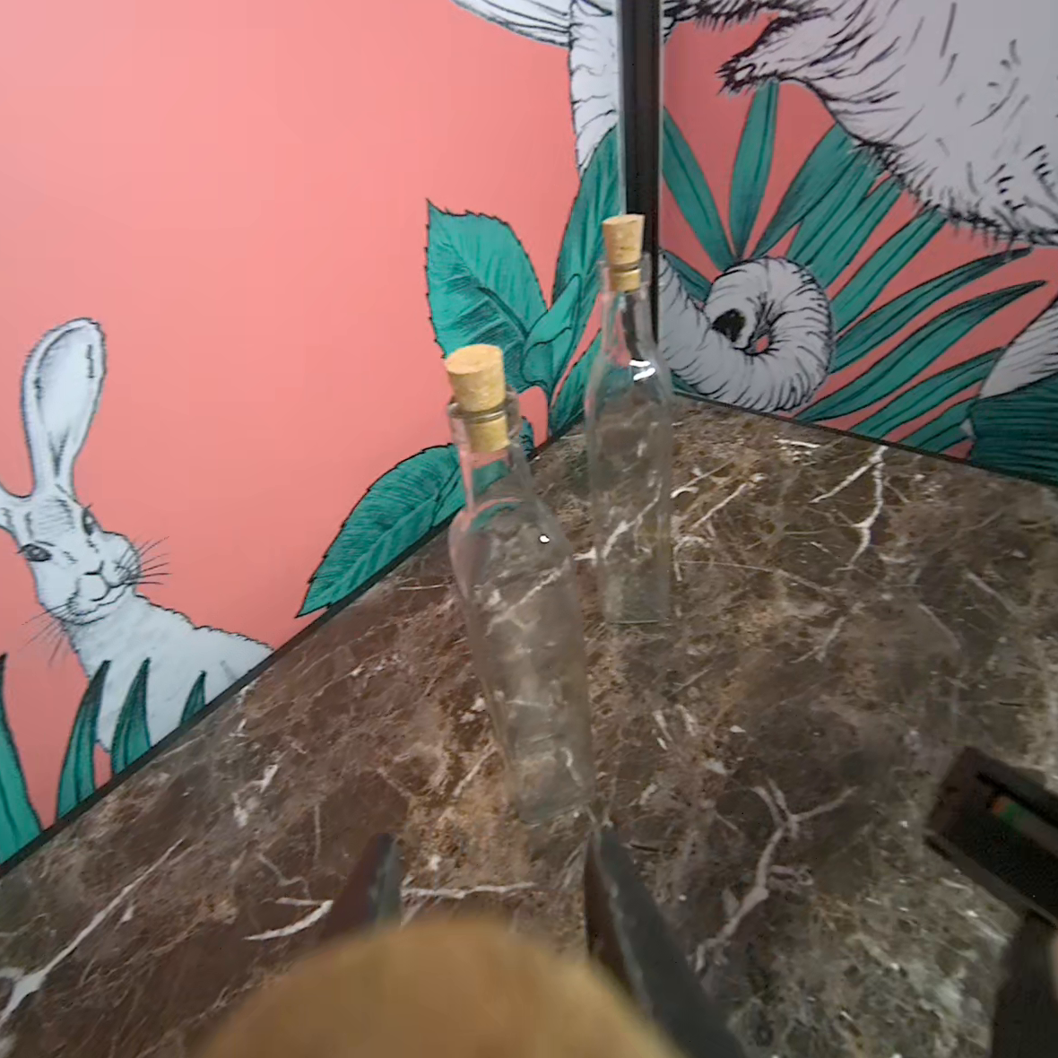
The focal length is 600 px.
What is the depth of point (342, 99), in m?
0.461
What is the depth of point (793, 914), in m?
0.312
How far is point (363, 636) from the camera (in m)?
0.517
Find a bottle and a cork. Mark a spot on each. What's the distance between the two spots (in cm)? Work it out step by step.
Bottle: pixel (514, 569), depth ≈ 26.2 cm
Cork: pixel (621, 229), depth ≈ 32.8 cm
Offset across the image ≈ 17.9 cm
Depth offset = 32.8 − 26.2 = 6.6 cm
Total distance = √(offset across the image² + depth offset²) = √(17.9² + 6.6²) = 19.1 cm
